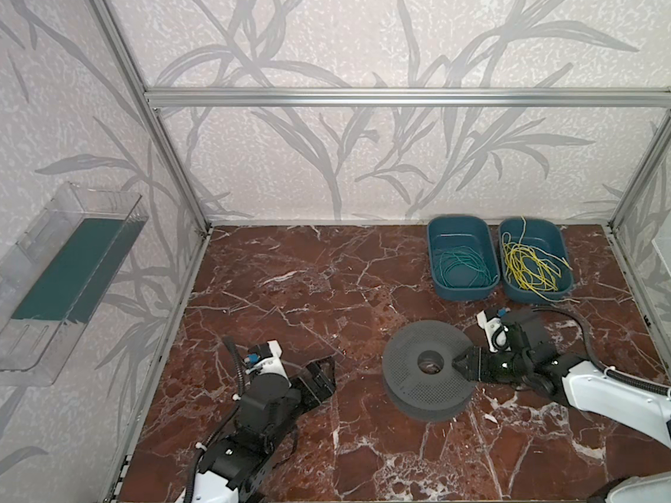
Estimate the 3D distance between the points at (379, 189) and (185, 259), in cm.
57.1
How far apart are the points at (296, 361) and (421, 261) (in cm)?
41.4
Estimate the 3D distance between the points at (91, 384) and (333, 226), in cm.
67.7
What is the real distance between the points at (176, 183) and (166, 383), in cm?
50.5
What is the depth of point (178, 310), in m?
1.112
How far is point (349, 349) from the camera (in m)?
0.988
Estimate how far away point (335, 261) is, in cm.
115.8
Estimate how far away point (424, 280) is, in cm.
111.4
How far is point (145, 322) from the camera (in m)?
1.009
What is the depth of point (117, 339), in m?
0.911
